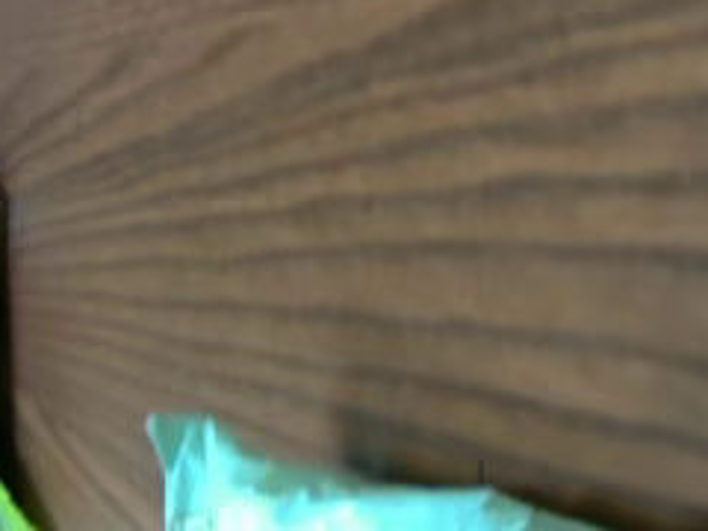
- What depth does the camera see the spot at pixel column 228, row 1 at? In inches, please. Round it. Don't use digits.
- Nine inches.
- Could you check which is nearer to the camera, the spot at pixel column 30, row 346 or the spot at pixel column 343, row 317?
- The spot at pixel column 343, row 317.
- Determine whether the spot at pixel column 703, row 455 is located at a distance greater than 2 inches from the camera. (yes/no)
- Yes.
